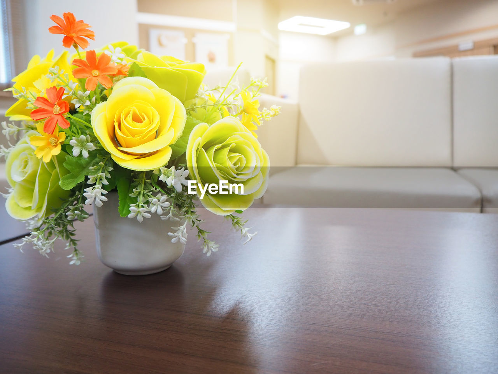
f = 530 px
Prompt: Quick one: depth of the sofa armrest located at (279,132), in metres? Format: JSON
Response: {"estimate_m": 1.572}

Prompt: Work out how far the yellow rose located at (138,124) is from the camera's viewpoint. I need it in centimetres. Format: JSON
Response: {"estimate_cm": 55.1}

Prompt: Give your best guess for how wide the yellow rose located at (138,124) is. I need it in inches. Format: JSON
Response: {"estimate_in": 3.8}

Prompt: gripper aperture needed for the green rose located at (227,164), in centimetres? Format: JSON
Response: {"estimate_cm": 9.6}

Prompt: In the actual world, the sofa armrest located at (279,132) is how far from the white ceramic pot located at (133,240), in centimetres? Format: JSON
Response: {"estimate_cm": 102.1}

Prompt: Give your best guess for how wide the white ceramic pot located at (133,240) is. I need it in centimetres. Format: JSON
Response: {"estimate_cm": 10.3}

